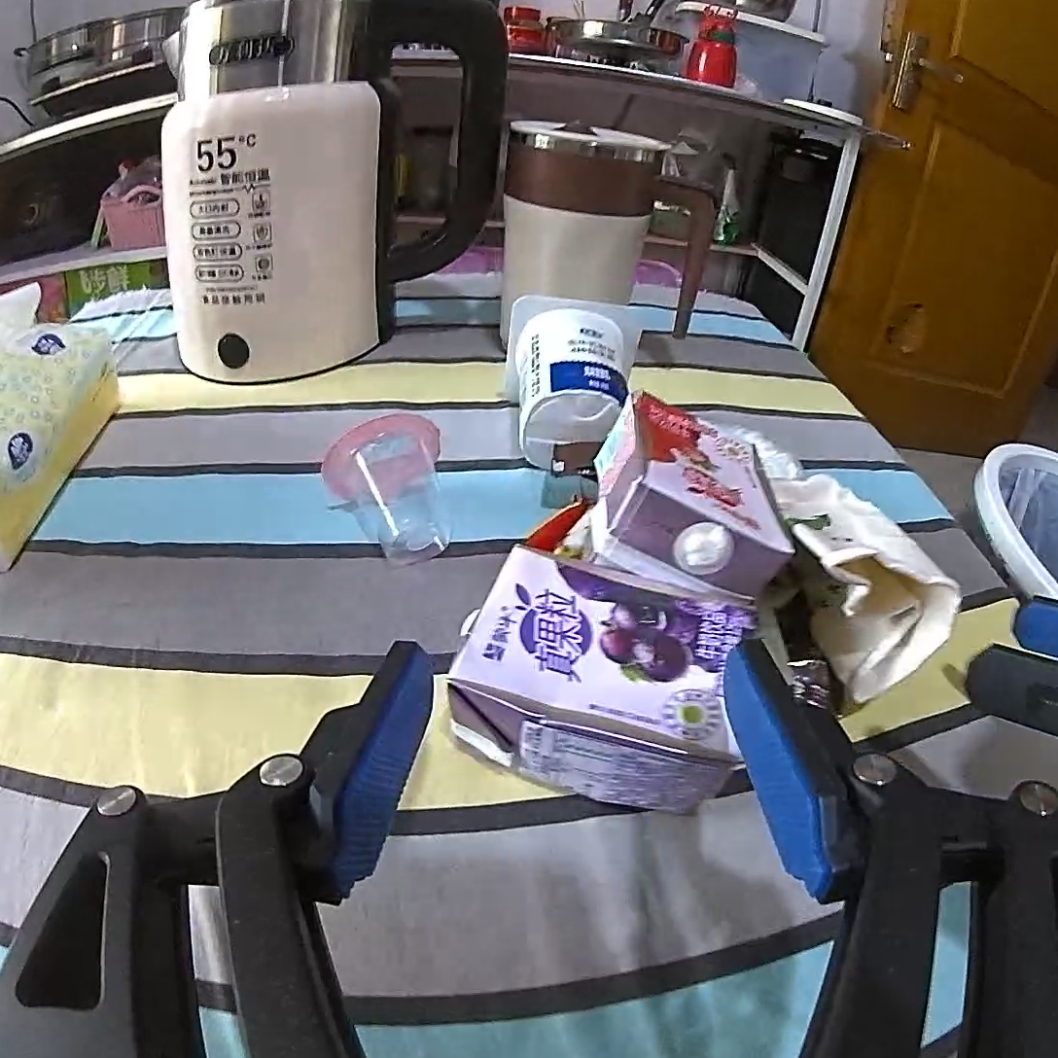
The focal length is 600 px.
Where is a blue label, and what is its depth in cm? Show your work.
Pixel: (597, 378)
Edges: (549, 374), (625, 385)
Size in pixels = sqrt((625 - 549)^2 + (385 - 374)^2) = 77 px
Actual size: about 3.1 cm
Distance = focal length * actual size / size in pixels = 600 * 3.1 / 77 = 24.2 cm
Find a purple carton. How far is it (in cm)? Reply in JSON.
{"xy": [586, 676], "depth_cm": 14.0}
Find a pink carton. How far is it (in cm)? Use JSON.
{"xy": [684, 492], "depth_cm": 15.7}
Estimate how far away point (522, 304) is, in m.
0.264
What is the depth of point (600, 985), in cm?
10.5
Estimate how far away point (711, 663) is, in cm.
14.3
